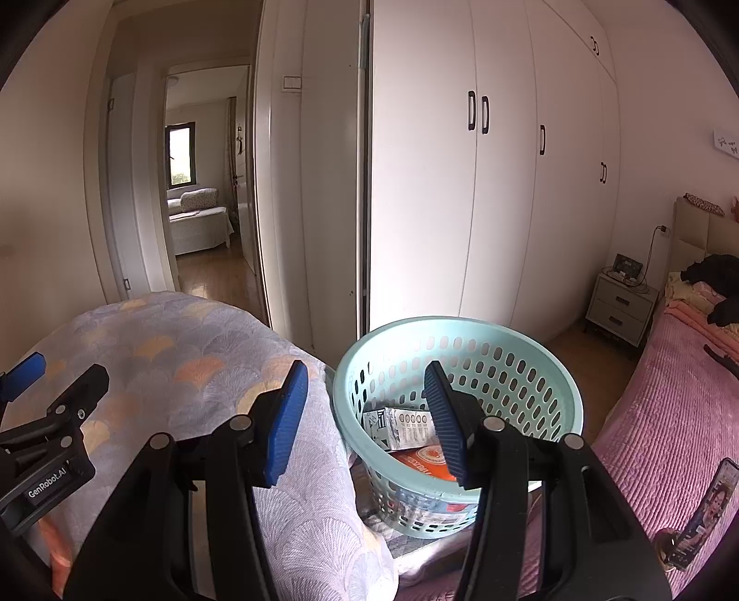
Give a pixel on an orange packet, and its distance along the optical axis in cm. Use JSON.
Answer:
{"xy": [423, 463], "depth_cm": 30.7}

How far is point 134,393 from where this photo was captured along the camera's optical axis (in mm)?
211

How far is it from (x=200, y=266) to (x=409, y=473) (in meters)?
3.525

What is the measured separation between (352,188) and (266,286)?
720 millimetres

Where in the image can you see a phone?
[707, 513]

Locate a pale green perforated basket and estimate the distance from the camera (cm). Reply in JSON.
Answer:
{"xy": [457, 342], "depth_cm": 41.0}

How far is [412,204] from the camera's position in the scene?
70.3 centimetres

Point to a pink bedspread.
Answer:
[670,416]

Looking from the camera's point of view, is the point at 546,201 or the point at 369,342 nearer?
the point at 369,342

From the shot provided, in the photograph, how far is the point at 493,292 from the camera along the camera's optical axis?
1.035 metres

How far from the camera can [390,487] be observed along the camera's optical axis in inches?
9.33

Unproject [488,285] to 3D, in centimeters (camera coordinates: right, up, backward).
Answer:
(44.6, 5.6, -100.4)

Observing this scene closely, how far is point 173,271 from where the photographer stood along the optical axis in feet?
7.172

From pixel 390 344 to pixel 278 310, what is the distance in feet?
3.380

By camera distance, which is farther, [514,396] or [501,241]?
[501,241]

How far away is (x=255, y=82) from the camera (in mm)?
834

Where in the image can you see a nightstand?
(621, 305)

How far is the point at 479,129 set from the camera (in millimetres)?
710

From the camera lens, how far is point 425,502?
20.9cm

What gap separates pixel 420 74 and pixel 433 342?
66.0cm

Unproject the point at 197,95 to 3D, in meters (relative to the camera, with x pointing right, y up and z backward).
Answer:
(-2.788, 3.321, -3.077)

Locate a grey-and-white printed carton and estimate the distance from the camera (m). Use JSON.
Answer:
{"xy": [404, 428], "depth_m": 0.339}

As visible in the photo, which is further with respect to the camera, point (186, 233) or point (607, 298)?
point (186, 233)
